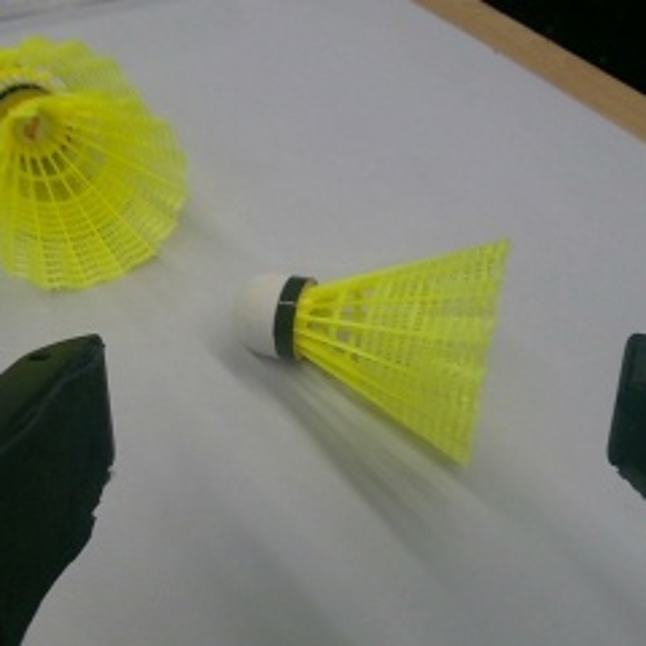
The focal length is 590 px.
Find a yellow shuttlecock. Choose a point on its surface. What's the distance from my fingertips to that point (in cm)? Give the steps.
Where the fingertips would meet: pixel (354, 357), depth: about 11.2 cm
Yellow shuttlecock: pixel (65, 157), depth: about 20.1 cm
Forward = object depth - fingertip depth = 20.1 - 11.2 = 8.9 cm
Right of the fingertips: about -9.3 cm
Down from the fingertips: about -6.4 cm
Total distance = sqrt(forward^2 + right^2 + down^2) = sqrt(8.9^2 + (-9.3)^2 + (-6.4)^2) = 14.4 cm
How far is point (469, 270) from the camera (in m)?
0.150
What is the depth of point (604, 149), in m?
0.306
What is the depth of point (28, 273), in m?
0.187
